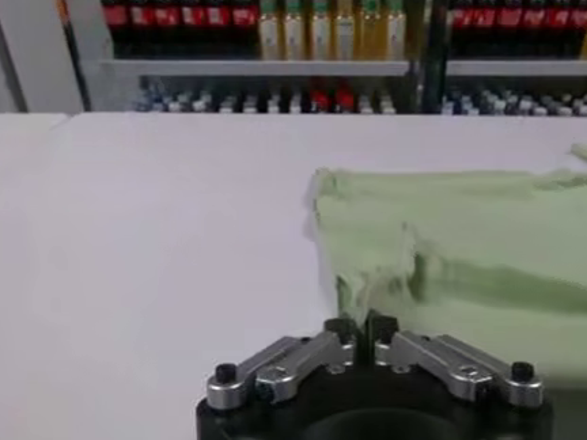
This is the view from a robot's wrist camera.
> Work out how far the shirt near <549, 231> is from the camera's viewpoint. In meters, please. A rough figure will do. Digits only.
0.40
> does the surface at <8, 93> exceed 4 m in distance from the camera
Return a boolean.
false
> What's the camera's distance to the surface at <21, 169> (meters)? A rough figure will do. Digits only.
0.55
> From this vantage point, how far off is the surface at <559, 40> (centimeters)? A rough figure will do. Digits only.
127
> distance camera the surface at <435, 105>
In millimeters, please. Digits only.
1260
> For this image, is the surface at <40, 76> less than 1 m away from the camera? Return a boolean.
false
